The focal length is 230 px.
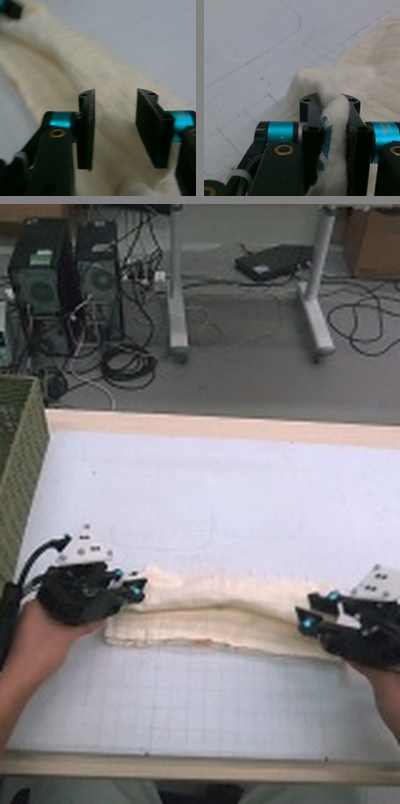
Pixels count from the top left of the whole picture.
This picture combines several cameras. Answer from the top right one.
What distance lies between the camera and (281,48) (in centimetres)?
18.8

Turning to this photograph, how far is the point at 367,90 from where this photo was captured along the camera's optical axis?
0.133 metres

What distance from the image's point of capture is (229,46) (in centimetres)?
18.3

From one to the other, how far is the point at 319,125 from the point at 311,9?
6.59 inches

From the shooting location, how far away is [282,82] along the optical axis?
167 mm

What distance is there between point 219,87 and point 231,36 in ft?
0.172

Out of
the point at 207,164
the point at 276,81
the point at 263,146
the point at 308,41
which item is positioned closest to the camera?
the point at 263,146

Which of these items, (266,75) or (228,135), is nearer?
(228,135)

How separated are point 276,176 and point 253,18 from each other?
17.6cm

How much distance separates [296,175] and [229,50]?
0.142 m

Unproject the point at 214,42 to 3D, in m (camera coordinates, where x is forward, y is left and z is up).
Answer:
(0.184, 0.069, 0.044)

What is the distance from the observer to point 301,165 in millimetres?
66

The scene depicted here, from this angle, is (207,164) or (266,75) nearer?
(207,164)

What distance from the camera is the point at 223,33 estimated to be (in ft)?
0.628

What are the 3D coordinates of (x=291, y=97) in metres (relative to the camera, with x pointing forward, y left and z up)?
(0.133, 0.006, 0.001)

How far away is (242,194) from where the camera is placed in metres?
0.060

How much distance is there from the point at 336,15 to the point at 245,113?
0.440 ft

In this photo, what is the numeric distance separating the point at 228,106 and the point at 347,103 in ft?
0.274

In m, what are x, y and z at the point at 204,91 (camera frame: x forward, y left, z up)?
(0.155, 0.065, 0.004)

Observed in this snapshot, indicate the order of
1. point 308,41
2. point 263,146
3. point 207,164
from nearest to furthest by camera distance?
point 263,146, point 207,164, point 308,41

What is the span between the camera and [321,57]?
7.33 inches

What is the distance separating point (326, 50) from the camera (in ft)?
0.628

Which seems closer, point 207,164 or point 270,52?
point 207,164
